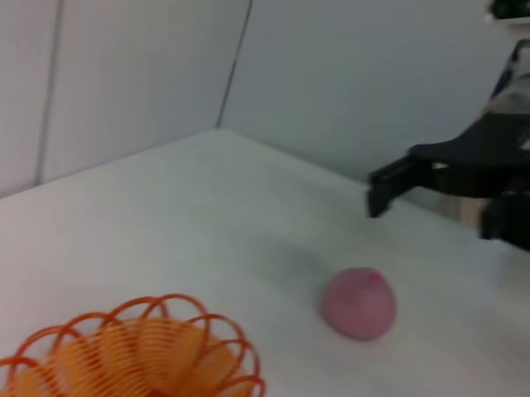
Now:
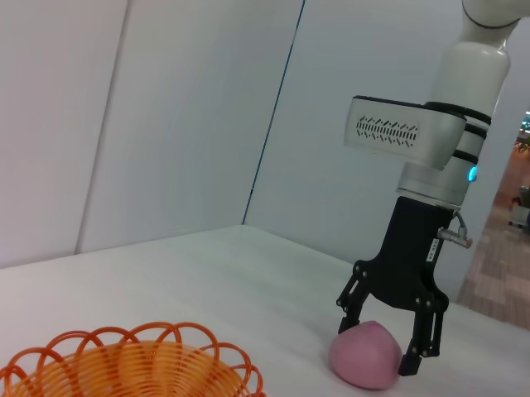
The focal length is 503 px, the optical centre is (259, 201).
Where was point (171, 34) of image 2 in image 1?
out of view
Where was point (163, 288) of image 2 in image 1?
[140, 226]
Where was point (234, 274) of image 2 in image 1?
[215, 198]
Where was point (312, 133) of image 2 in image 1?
[297, 25]
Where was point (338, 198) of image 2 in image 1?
[323, 101]
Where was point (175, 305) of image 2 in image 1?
[154, 248]
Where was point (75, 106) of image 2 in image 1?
[17, 17]
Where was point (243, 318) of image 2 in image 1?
[229, 257]
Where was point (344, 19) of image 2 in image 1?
out of view
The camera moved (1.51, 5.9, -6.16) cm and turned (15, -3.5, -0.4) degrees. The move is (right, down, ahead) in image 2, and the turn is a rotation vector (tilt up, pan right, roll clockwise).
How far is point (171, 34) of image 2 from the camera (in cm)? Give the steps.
In image 1: out of view, so can't triangulate
Estimated depth ≈ 59.6 cm
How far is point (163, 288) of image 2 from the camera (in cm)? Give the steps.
In image 1: (140, 226)
Lens distortion: small
Corrected for the turn = (140, 226) rotated by (-15, 3.5, 0.4) degrees = (167, 361)
Shift in y = 361 - 288 = 73 px
Pixels from centre = 361 - 201 = 160 px
Depth = (focal length * move down - pixels from centre * move ahead) / shift = (503 * 5.9 - 160 * (-6.16)) / 73 = (2967.7 - (-985.6)) / 73 = 3953.3 / 73 = 54.2 cm
